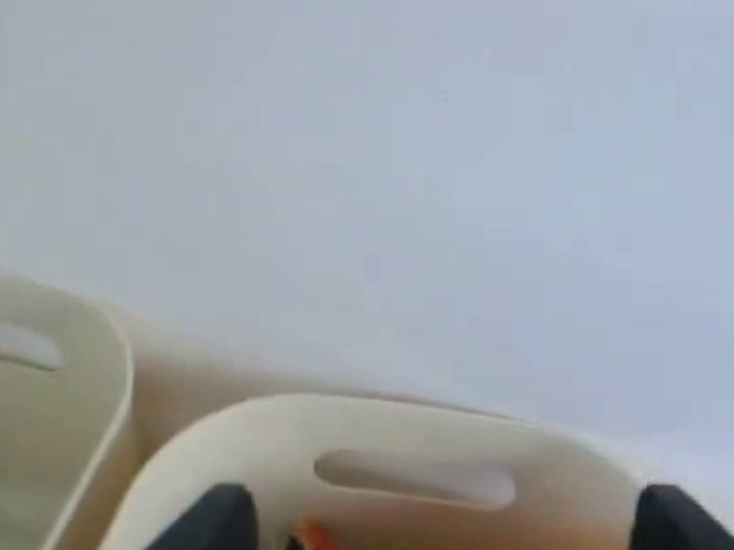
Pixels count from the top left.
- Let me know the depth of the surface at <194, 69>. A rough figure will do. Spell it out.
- Twenty-five centimetres.
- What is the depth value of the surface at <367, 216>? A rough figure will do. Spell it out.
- Twenty-seven centimetres.
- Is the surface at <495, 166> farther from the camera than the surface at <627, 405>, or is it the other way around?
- The surface at <627, 405>.
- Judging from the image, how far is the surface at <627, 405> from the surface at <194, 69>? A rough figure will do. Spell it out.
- Sixteen centimetres.
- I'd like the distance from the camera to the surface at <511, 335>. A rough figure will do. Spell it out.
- Twenty-eight centimetres.
